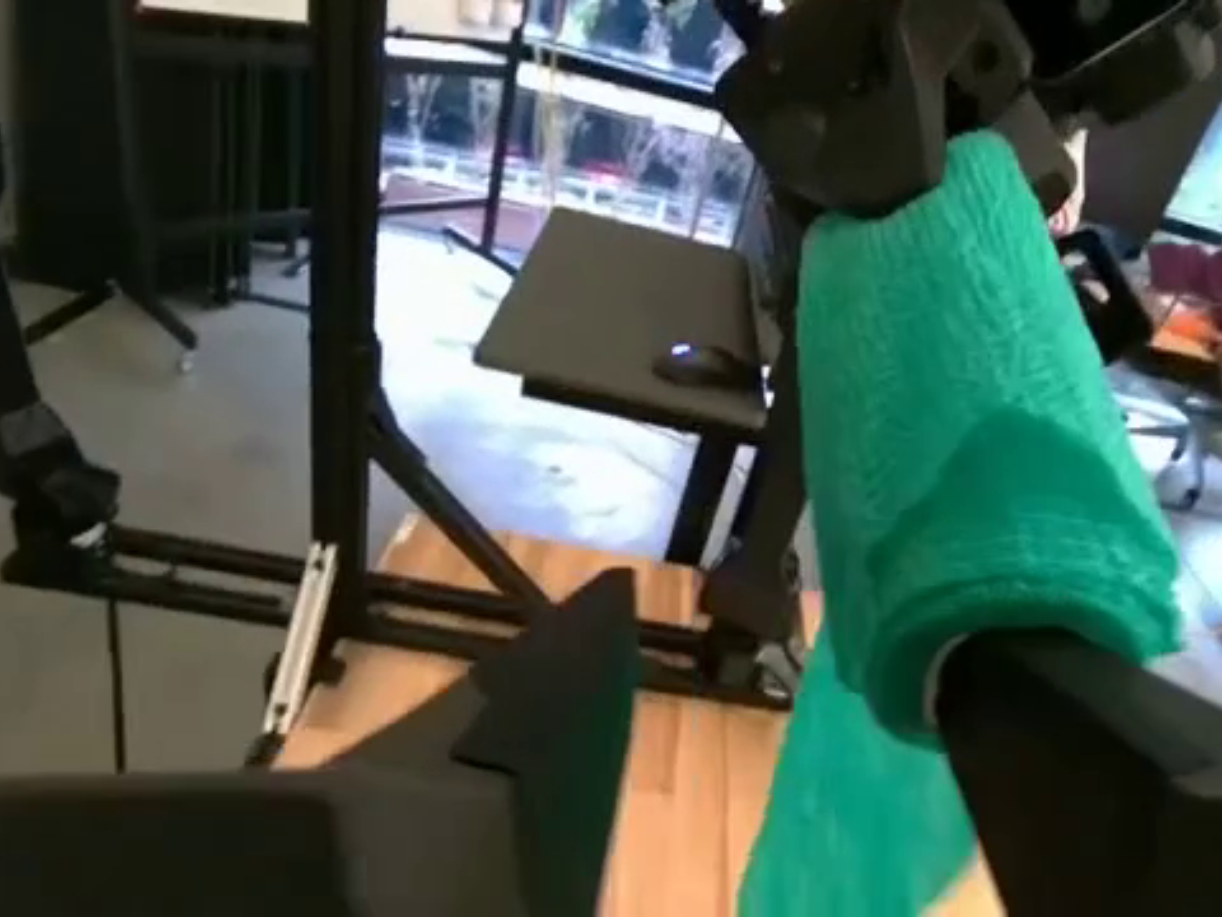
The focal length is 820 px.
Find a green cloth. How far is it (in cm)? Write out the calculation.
Location: (983, 500)
Opposite edges: (816, 519), (1176, 554)
Size in pixels = √((1176 - 816)² + (554 - 519)²) = 362 px
Physical size ≈ 4.1 cm
Depth = focal length × physical size / size in pixels = 820 × 4.1 / 362 = 9.3 cm
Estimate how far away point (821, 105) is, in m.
0.177
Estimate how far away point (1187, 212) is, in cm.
332.8
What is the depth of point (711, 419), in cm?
96.4
